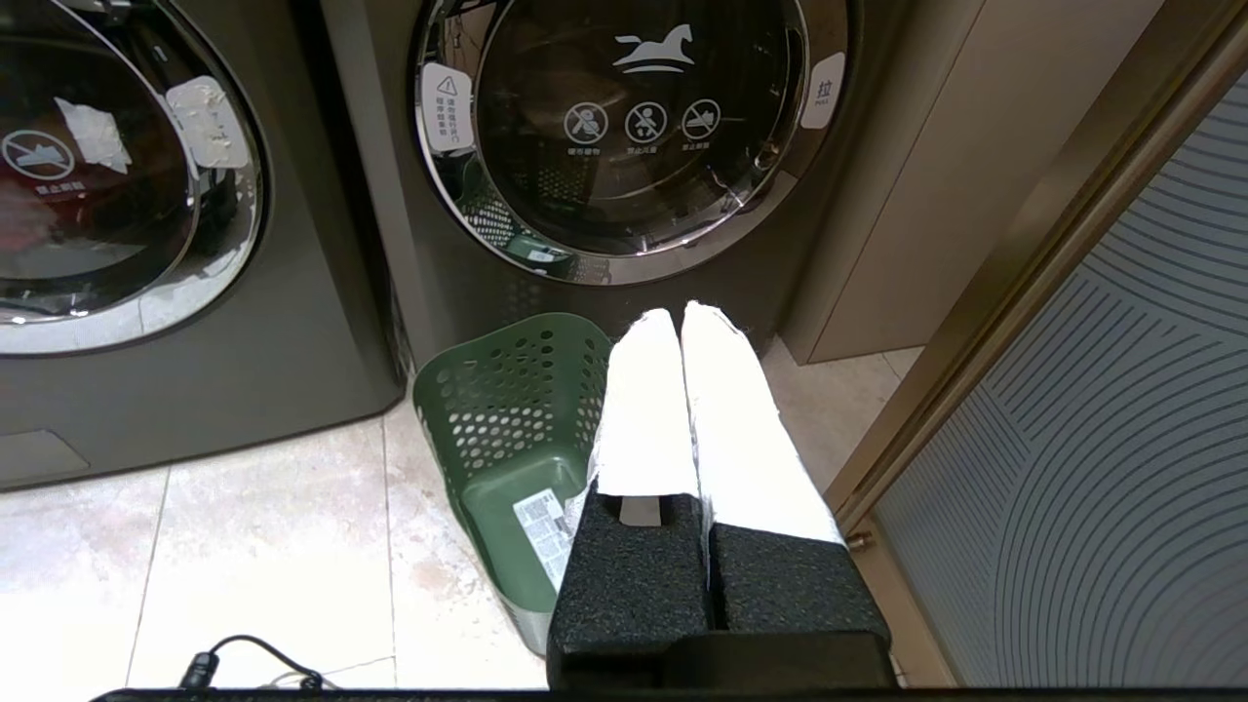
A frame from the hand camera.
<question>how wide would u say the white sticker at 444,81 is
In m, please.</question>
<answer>roughly 0.052 metres</answer>
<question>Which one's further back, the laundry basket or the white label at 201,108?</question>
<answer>the laundry basket</answer>
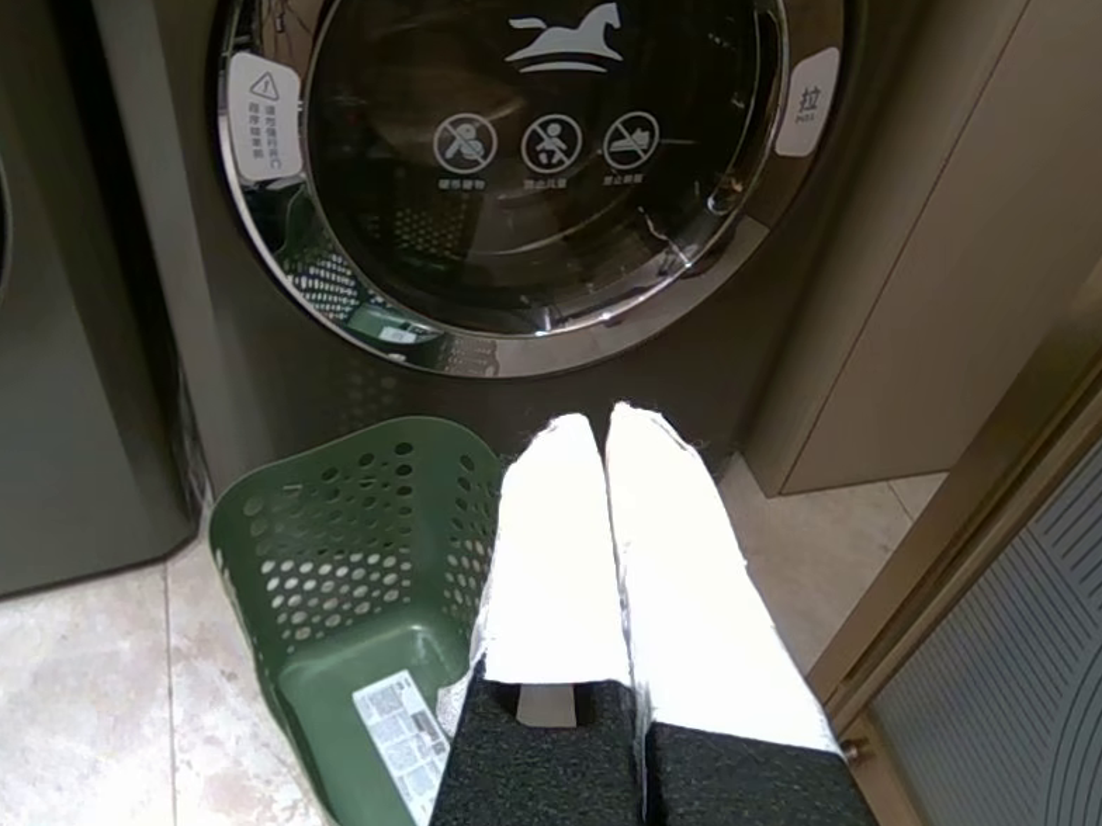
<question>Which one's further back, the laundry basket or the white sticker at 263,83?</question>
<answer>the laundry basket</answer>
